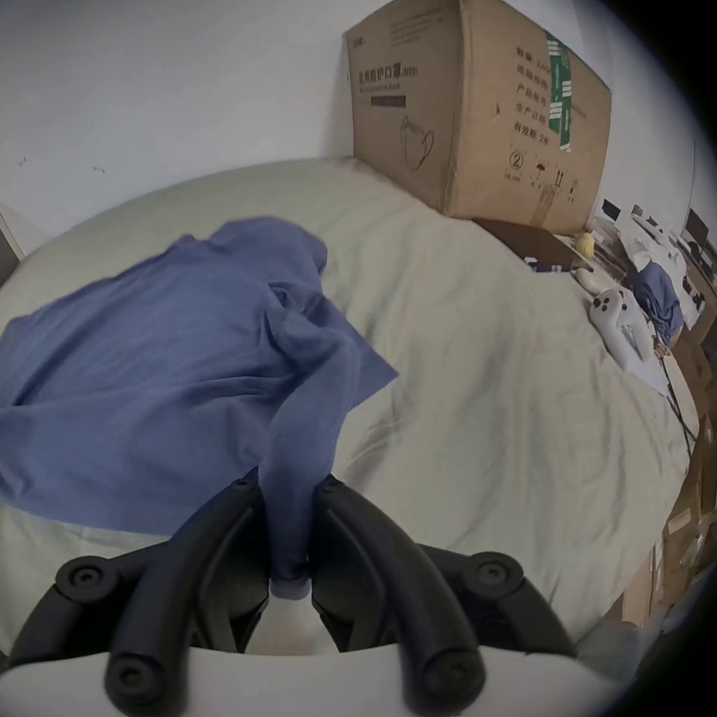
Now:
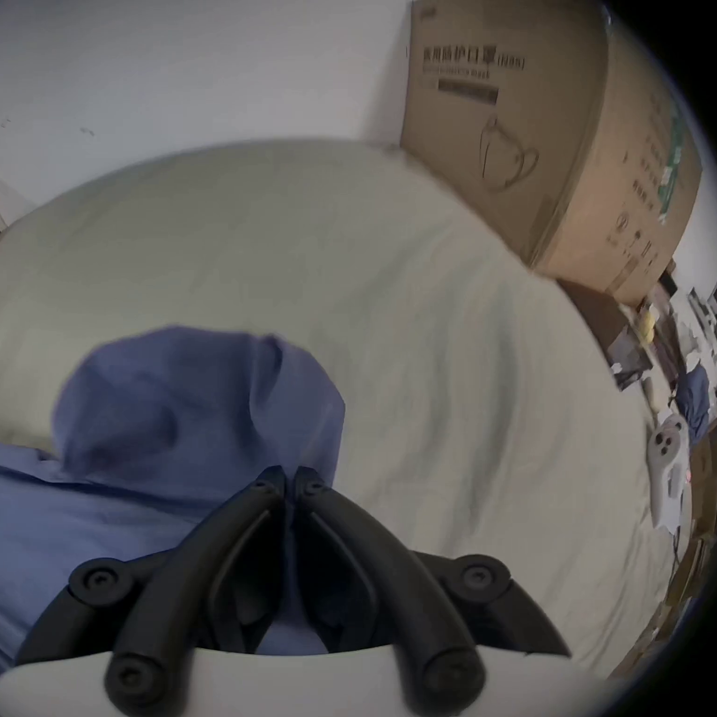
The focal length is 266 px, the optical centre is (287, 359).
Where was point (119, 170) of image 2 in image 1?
[129, 200]
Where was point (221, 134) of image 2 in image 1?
[210, 165]
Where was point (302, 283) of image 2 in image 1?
hidden
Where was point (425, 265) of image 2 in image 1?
[353, 219]
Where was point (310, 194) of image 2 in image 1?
[281, 196]
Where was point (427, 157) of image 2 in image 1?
[372, 159]
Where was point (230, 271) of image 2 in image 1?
hidden
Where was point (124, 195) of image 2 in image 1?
[145, 214]
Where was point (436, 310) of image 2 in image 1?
[357, 237]
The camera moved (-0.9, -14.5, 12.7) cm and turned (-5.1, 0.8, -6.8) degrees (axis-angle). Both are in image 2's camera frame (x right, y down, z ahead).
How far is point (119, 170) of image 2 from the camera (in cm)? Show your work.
Same point in image 1: (129, 200)
Lens distortion: too large to triangulate
Depth ~ 55.9 cm
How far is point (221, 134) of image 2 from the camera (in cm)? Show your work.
Same point in image 1: (210, 165)
Lens distortion: too large to triangulate
Depth ~ 55.3 cm
